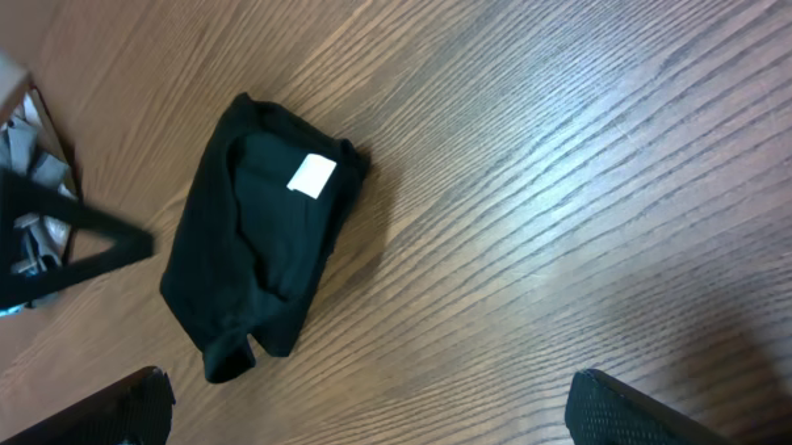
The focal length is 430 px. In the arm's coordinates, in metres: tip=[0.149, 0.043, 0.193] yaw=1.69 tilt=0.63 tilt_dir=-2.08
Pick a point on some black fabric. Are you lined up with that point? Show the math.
Black fabric: pixel (258, 230)
Where the gripper would land, going straight down: (537, 268)
Offset right in the image ~ -0.223 m
Offset up in the image ~ 0.018 m
Image right, in the arm's axes = (cos(yaw), sin(yaw)) = (cos(1.69), sin(1.69)) = (-0.119, 0.993)
Image up, in the arm's axes = (-sin(yaw), cos(yaw)) = (-0.993, -0.119)
Move = offset right * image right + offset up * image up = -0.223 * (-0.119, 0.993) + 0.018 * (-0.993, -0.119) = (0.009, -0.224) m
Target = tip + move = (0.149, 0.043) + (0.009, -0.224) = (0.158, -0.181) m
Distance to move = sqrt(0.009**2 + (-0.224)**2) = 0.224 m
Lined up (within 0.02 m)? 0.224 >= 0.02, so no
